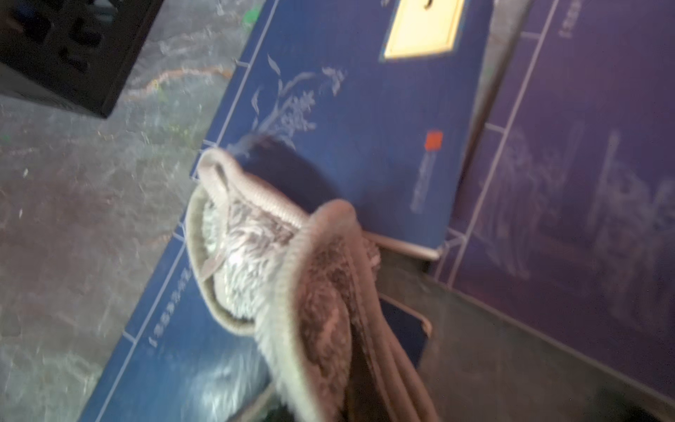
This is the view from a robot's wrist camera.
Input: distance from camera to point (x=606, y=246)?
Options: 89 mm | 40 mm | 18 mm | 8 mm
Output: 89 mm
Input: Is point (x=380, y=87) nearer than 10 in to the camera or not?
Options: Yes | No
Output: Yes
